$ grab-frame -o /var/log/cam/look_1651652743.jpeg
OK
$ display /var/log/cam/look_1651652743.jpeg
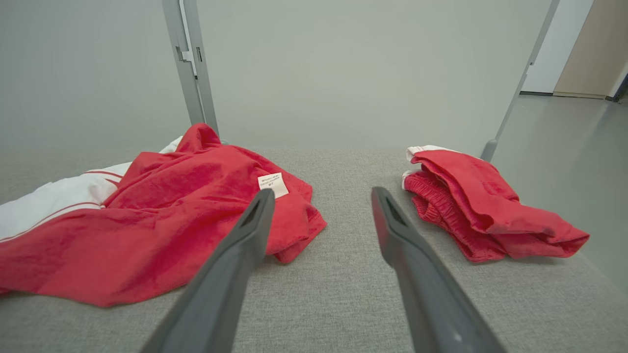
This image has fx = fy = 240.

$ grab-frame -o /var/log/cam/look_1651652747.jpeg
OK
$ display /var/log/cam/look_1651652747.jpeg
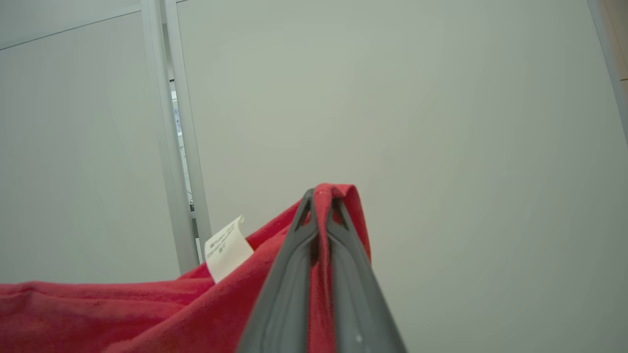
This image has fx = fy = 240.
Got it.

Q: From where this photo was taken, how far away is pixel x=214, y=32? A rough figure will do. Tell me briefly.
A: It's 53 centimetres away.
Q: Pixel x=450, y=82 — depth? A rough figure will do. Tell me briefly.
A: It's roughly 51 centimetres from the lens.
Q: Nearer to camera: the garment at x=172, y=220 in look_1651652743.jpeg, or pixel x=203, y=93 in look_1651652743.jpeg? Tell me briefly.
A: The garment at x=172, y=220 in look_1651652743.jpeg sits closer.
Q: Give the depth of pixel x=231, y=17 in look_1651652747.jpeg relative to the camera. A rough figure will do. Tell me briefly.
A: 53 centimetres or so.
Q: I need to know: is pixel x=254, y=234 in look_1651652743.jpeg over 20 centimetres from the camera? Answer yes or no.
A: No.
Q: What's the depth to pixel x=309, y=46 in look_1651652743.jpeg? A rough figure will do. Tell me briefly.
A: The depth is 64 centimetres.
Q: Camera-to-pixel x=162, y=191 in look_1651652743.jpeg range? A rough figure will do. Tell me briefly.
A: Around 23 centimetres.
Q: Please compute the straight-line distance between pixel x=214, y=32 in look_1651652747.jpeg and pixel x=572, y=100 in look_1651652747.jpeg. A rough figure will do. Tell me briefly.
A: Looks like 81 centimetres.
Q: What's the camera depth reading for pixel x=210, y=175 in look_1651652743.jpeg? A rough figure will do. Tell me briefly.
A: About 24 centimetres from the camera.
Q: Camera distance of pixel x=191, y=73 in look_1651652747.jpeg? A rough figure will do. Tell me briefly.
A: Approximately 53 centimetres.
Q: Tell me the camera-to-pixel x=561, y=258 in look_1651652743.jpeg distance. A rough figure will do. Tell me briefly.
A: 24 centimetres.
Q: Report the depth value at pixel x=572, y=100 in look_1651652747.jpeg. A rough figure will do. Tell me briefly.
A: About 50 centimetres.
